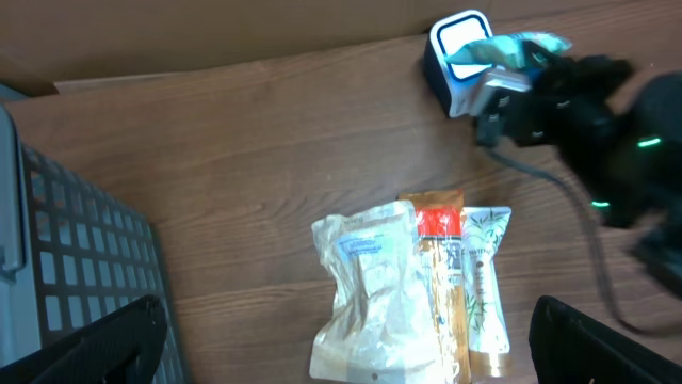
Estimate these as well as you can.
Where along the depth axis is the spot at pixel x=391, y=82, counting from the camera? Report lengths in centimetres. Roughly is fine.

57 centimetres

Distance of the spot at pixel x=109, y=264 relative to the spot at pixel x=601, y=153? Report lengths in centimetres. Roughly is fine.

48 centimetres

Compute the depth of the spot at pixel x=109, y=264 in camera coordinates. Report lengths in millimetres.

371 millimetres

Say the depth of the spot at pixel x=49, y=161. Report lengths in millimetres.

333 millimetres

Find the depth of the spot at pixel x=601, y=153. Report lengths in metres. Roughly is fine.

0.28 metres

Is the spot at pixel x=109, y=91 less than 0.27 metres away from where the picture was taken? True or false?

false

